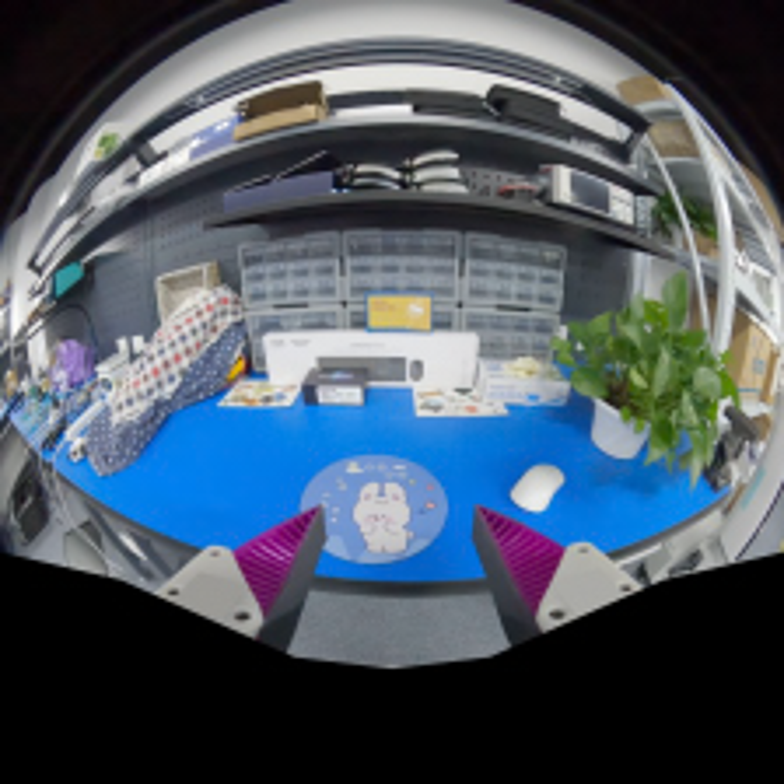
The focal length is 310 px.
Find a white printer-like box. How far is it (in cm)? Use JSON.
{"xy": [365, 355], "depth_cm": 72.6}
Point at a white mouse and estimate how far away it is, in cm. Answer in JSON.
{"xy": [537, 488], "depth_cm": 40.0}
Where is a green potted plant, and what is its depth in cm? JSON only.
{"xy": [652, 365], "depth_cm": 35.2}
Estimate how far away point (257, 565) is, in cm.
9.3
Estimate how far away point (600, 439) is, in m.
0.508
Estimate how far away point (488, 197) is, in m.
0.480
